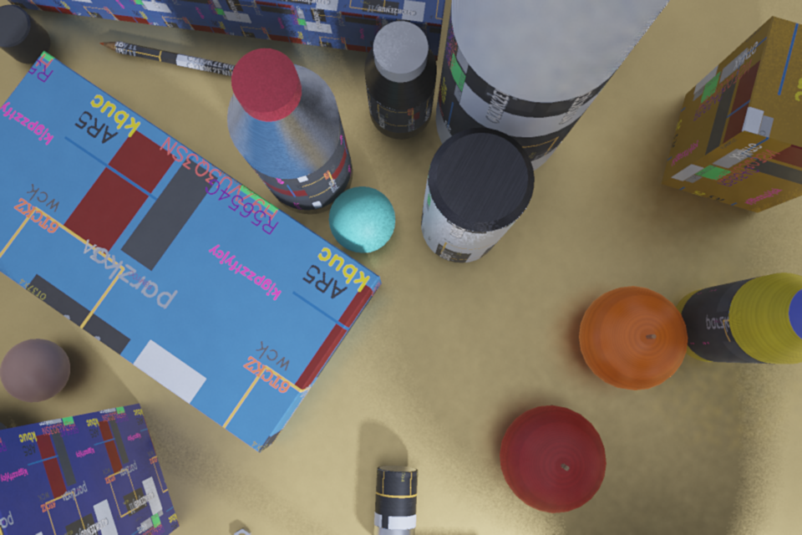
[request] Please report the distance between the lens and the point at x=708, y=187. A rough figure will do.
[reply] Around 476 mm.
[request] Please report the distance between the lens and the cylinder located at x=22, y=35. A rough figure will do.
[reply] Around 478 mm.
[request] Please report the distance between the lens and the ball located at x=35, y=370. A rough figure will do.
[reply] Around 445 mm.
[request] Please report the distance between the lens and the point at x=536, y=512. A rough figure will do.
[reply] Around 473 mm.
[request] Please report the distance between the lens and the box located at x=744, y=124. A rough figure will do.
[reply] Around 379 mm.
